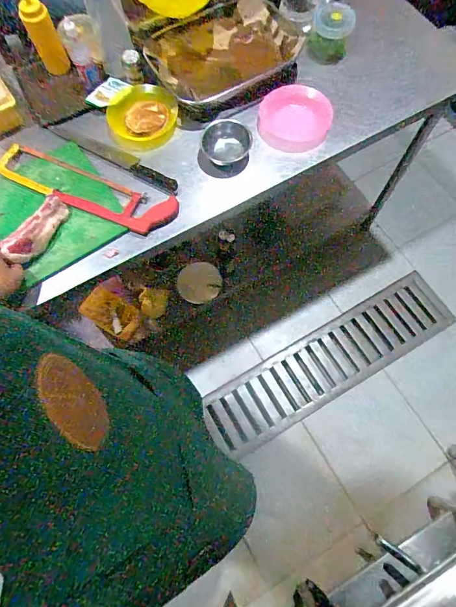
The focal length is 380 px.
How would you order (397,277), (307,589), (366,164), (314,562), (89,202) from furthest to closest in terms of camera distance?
1. (397,277)
2. (366,164)
3. (314,562)
4. (307,589)
5. (89,202)

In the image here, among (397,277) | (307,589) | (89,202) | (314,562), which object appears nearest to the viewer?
(89,202)

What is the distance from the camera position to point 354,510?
4.228 feet

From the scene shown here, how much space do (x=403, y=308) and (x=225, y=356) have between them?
783mm

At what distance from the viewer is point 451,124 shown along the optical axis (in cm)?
171.0

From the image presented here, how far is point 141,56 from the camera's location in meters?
0.957

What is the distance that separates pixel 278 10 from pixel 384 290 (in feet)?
3.672

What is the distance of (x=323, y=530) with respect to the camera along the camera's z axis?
131.4cm

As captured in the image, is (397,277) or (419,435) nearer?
(419,435)

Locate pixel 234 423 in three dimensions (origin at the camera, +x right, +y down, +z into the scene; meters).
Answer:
(0.027, 0.474, 1.490)

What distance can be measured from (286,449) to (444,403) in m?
0.638

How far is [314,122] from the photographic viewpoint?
2.963 feet

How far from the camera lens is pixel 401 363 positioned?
4.965 feet

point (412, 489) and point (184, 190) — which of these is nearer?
point (184, 190)

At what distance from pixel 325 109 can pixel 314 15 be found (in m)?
0.238

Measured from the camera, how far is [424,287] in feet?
5.321

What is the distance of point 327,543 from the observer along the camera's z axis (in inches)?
50.75

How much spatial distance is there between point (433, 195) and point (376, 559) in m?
1.602

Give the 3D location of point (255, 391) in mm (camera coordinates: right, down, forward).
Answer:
(111, 355, 1521)

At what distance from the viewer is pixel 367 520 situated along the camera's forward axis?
1266 mm

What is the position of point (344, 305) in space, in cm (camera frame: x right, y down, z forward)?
(50.4, 0.7, 162.9)

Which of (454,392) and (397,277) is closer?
(454,392)

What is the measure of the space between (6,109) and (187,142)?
1.441ft
